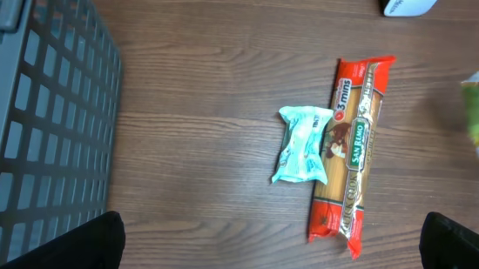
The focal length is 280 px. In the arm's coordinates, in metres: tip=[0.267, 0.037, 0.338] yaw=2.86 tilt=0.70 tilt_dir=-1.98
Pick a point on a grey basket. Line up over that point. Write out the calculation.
Grey basket: at (56, 71)
Going straight down, the gripper lands at: (242, 202)
Error right in the picture: about -0.180 m
Error up in the picture: about 0.118 m
Picture right, in the arm's axes = (cos(yaw), sin(yaw)) = (cos(2.86), sin(2.86)) = (-0.961, 0.278)
Picture up, in the arm's axes = (-sin(yaw), cos(yaw)) = (-0.278, -0.961)
Move = error right * picture right + error up * picture up = -0.180 * (-0.961, 0.278) + 0.118 * (-0.278, -0.961) = (0.140, -0.163) m
Goal = tip + move = (0.267, 0.037) + (0.140, -0.163) = (0.407, -0.126) m
Distance to move = sqrt(0.140^2 + (-0.163)^2) = 0.215 m
Lined up before the move (within 0.02 m)? 0.215 >= 0.02, so no
